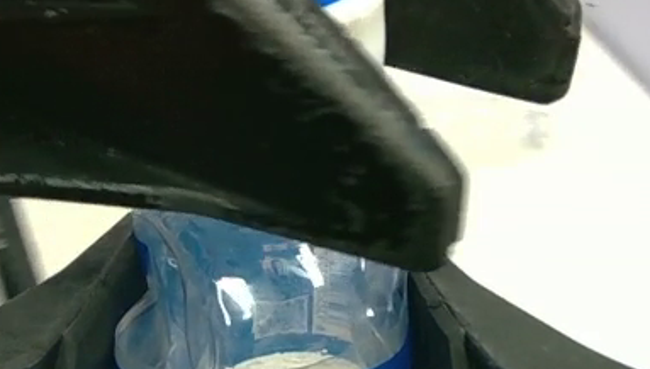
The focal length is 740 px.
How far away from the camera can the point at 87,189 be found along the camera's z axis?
0.262 feet

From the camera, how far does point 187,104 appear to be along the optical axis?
6.9 cm

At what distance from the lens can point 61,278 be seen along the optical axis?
0.10 meters

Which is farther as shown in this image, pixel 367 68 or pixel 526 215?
pixel 526 215

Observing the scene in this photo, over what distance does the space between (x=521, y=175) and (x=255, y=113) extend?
753mm

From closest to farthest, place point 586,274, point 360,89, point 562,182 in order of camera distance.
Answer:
point 360,89 < point 586,274 < point 562,182

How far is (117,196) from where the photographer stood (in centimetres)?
8.0

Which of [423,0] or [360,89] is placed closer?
[360,89]

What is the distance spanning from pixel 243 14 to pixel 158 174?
0.02 meters

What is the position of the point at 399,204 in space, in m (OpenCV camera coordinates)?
(0.007, 0.002, 0.066)

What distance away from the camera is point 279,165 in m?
0.07

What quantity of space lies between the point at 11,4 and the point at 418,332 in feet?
0.21

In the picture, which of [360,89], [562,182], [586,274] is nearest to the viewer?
[360,89]

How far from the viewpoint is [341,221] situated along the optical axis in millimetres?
70

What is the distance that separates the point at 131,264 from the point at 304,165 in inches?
2.16

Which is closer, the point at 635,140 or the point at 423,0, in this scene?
the point at 423,0

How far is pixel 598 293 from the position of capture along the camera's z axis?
72.2 centimetres

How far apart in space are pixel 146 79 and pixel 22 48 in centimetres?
1.7

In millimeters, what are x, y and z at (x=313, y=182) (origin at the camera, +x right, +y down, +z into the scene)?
(-1, 0, 68)

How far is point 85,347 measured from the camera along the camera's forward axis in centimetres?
8.6

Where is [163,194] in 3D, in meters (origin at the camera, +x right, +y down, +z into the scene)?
(-0.017, 0.001, 0.077)

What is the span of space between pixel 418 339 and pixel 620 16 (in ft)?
2.87

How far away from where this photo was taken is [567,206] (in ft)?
2.54
